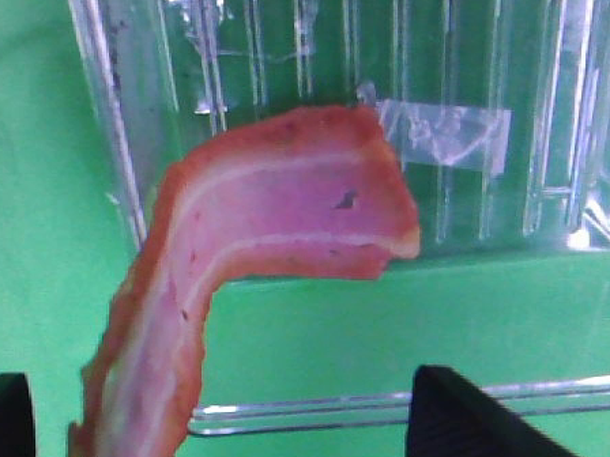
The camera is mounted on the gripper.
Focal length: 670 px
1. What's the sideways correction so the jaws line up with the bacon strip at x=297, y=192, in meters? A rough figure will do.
0.02 meters right
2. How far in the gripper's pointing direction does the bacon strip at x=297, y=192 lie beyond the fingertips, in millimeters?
61 millimeters
